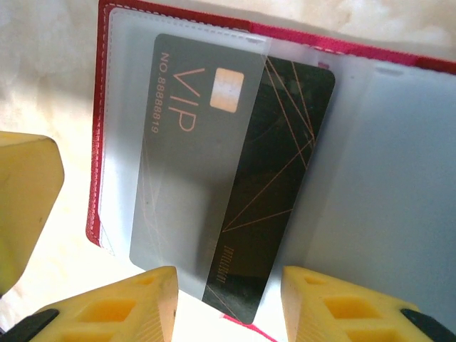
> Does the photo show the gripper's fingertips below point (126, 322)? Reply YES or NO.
NO
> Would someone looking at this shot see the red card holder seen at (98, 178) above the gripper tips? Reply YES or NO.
YES
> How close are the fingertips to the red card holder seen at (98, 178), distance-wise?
68 millimetres
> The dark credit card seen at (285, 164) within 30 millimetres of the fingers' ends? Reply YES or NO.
NO
